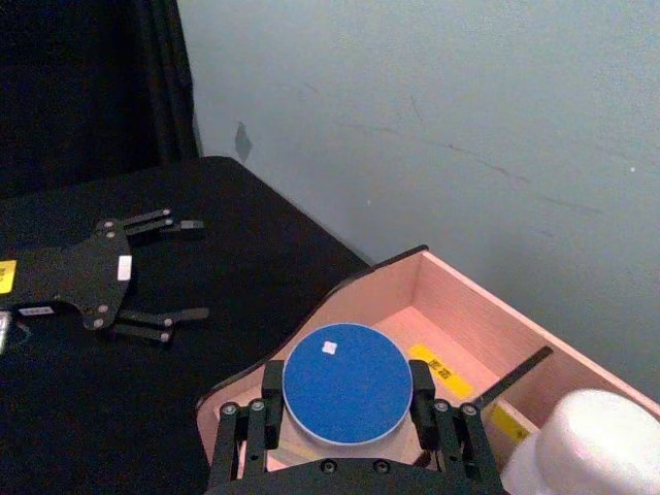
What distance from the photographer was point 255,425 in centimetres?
13.0

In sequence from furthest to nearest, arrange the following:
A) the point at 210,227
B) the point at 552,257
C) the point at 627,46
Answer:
the point at 210,227 > the point at 552,257 > the point at 627,46

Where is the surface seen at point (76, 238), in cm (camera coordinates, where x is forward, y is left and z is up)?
(54.3, 33.7, 1.2)

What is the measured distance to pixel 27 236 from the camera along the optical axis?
1.797ft

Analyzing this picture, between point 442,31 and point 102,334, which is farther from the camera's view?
point 442,31

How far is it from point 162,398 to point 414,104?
0.349 metres

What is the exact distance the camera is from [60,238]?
54.3 cm

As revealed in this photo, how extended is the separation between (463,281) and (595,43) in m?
0.168

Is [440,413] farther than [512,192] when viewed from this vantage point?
No

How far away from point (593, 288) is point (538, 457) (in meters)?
0.203

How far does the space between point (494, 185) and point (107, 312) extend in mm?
308

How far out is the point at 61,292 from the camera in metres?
0.264

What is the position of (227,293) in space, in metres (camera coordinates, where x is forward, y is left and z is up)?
(0.462, 0.113, -0.052)

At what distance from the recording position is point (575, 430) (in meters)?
0.130

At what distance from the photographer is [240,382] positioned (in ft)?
0.837

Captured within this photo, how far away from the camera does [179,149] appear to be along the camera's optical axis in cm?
87.8

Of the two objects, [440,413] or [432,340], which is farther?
[432,340]

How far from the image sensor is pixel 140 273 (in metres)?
0.486

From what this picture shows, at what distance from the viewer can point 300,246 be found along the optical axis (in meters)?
0.543

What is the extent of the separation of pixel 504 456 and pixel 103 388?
0.324 meters

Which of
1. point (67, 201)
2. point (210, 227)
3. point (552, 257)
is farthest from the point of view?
point (67, 201)

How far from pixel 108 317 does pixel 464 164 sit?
303 mm

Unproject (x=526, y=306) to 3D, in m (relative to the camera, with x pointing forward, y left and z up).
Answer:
(0.354, -0.174, -0.052)
